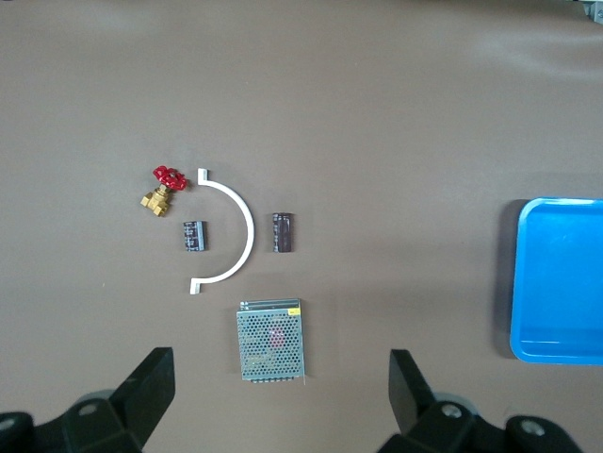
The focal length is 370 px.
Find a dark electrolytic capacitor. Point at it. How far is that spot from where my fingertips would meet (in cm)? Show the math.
Where the fingertips would meet: pixel (281, 368), depth ≈ 16.4 cm
Dark electrolytic capacitor: pixel (281, 219), depth ≈ 56.7 cm
Ahead = object depth - fingertip depth = 56.7 - 16.4 = 40.3 cm
Right of the fingertips ≈ -2.6 cm
Down from the fingertips ≈ -7.9 cm
Total distance = sqrt(ahead^2 + right^2 + down^2) = sqrt(40.3^2 + (-2.6)^2 + (-7.9)^2) = 41.1 cm
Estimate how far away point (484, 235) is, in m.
0.60
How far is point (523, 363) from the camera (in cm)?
60.9
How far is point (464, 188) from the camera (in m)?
0.59
